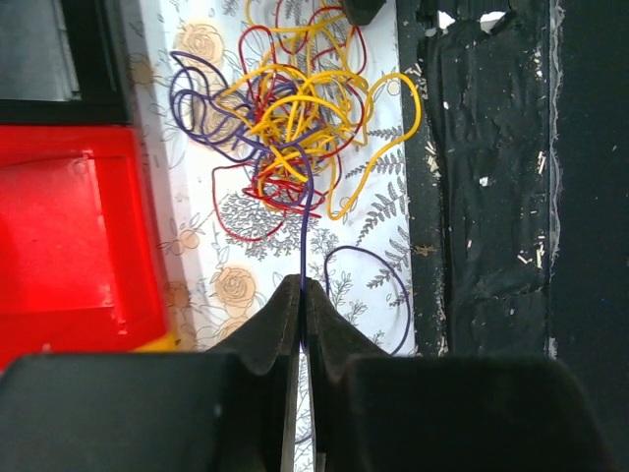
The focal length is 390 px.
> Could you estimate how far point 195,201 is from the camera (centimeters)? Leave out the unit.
24.2
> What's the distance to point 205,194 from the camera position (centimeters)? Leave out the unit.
24.1
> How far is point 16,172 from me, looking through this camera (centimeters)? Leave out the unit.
23.9
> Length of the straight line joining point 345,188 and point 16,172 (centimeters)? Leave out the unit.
20.6
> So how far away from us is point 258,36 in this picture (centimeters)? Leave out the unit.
22.2
